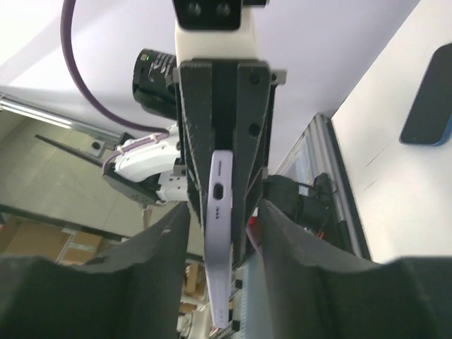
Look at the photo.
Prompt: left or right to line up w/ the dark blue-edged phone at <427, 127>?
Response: The answer is right.

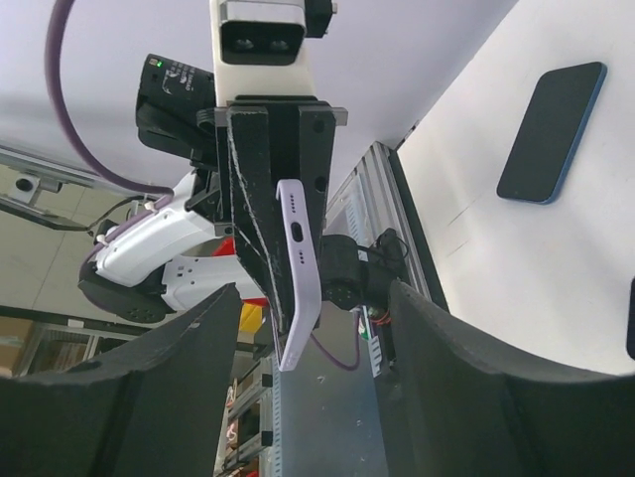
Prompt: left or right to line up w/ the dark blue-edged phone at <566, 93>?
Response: The answer is right.

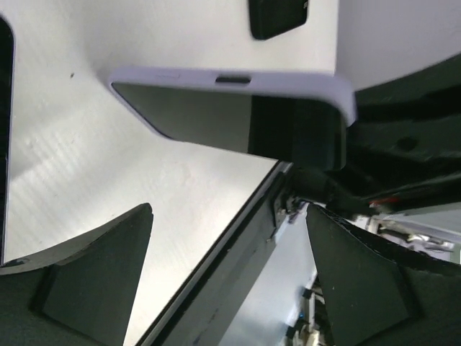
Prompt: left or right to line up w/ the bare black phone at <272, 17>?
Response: The answer is right.

